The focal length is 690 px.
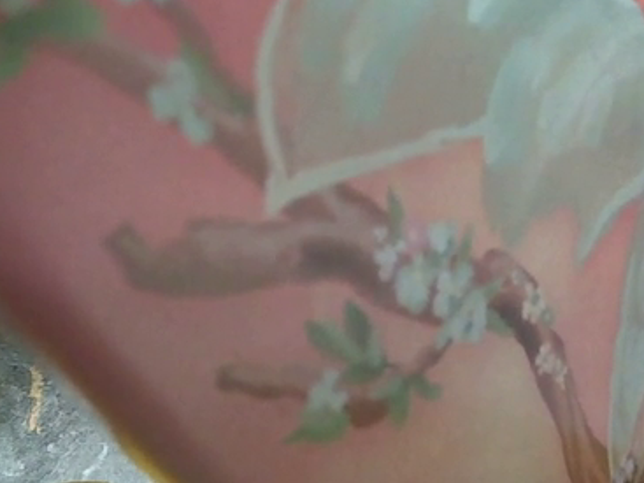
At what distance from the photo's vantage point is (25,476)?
0.379ft

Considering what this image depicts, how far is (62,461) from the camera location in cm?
11.9

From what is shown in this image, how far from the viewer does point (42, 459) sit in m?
0.117

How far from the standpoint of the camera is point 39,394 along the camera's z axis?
115 millimetres

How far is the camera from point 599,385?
0.235 feet

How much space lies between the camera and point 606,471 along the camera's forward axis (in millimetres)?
74

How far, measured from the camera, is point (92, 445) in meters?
0.122

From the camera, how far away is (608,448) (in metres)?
0.074
